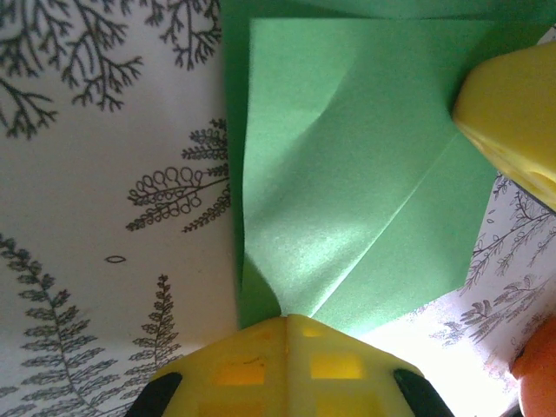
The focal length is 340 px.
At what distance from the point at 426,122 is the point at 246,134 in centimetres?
5.0

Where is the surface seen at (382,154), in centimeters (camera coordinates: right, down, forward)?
(2.5, -1.4, 8.4)

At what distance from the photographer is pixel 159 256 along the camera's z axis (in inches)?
2.61

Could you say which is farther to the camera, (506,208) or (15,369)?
(506,208)

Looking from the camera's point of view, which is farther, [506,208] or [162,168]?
[506,208]

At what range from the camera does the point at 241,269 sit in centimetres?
7.8

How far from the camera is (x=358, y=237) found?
93 mm

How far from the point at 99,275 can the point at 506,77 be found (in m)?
0.10

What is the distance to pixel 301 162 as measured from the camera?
73 mm

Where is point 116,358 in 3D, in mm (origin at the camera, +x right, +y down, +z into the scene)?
(-35, 32, 71)

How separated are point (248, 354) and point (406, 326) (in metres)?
0.08

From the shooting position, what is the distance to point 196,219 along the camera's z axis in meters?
0.07

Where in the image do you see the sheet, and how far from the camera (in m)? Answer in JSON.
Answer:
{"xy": [347, 174], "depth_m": 0.081}

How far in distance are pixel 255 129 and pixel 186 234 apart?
0.03m

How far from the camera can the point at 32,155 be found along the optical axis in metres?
0.05

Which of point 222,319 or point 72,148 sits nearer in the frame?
point 72,148

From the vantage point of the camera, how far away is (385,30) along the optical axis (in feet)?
0.23

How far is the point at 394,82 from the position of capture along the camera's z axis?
7.6 centimetres
